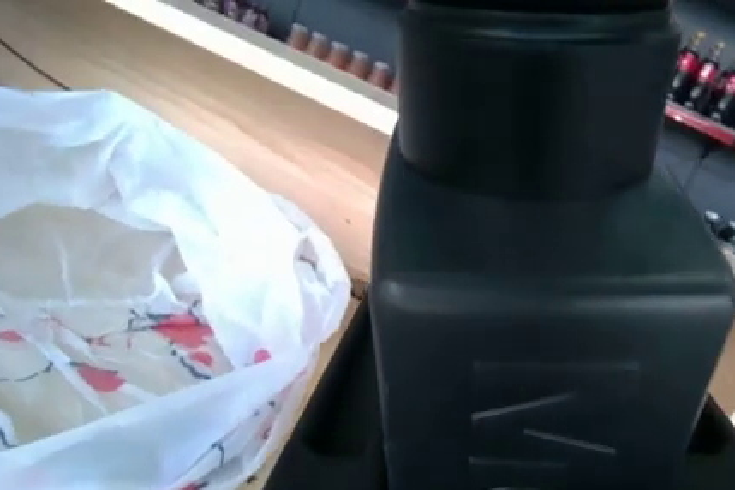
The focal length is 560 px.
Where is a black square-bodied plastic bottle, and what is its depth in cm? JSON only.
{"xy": [554, 293], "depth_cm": 5.5}
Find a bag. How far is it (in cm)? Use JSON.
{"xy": [132, 288], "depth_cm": 40.4}
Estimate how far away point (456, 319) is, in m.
0.055
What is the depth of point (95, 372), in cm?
32.2
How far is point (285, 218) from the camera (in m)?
0.436
